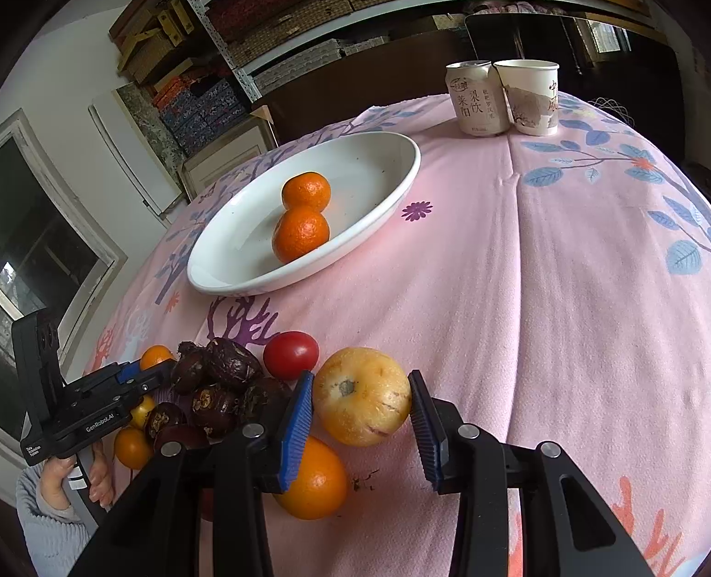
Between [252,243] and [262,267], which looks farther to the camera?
[252,243]

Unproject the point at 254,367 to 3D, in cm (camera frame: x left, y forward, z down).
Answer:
(6.0, 15.5, 4.6)

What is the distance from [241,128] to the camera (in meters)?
1.049

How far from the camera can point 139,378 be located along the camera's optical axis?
17.0cm

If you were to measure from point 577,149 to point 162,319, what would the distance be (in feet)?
1.620

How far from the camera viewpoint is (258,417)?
12.6 centimetres

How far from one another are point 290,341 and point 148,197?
60.86 inches

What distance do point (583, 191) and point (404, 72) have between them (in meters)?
0.982

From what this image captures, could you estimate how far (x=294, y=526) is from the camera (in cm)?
10.0

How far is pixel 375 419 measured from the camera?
0.096m

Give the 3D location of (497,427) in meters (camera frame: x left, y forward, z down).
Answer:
(-0.060, 0.098, 0.058)

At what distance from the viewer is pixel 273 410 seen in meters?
0.090

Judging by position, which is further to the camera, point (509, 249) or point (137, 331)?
point (137, 331)

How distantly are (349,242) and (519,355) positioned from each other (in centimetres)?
11.8

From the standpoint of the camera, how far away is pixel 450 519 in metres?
0.080

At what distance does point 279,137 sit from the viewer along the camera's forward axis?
42.35 inches

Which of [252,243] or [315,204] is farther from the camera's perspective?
[252,243]
